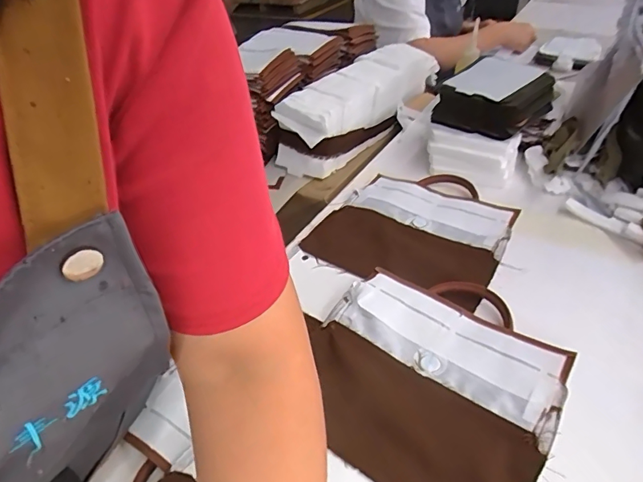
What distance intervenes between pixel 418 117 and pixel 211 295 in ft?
2.606

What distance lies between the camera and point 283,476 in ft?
0.776

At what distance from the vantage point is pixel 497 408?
0.431 meters

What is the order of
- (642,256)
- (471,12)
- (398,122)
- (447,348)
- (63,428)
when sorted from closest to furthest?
(63,428), (447,348), (642,256), (398,122), (471,12)

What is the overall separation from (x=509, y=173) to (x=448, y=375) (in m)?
0.428

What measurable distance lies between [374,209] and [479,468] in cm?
39.6

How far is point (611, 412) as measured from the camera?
0.430 meters

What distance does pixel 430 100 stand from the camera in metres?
1.068

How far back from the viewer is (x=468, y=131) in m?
0.773

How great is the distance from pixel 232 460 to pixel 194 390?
0.046m

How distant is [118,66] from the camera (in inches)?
6.46

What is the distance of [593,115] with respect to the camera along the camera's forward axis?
790 millimetres

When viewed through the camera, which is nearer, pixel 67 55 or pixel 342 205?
pixel 67 55

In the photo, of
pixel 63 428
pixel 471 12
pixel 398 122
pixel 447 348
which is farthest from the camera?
pixel 471 12

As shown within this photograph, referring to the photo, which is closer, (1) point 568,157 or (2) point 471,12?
(1) point 568,157

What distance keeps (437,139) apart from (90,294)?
690mm

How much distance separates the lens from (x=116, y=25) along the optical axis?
160 millimetres

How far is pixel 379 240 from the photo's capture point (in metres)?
0.661

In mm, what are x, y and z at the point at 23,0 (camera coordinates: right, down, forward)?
(-96, -77, 147)

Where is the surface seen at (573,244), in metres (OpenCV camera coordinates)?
(0.352, 0.005, 0.638)

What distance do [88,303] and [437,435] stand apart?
340 millimetres

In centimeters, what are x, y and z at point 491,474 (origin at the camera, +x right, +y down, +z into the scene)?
(14.2, 19.6, 38.3)

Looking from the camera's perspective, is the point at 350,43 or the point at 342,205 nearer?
the point at 342,205
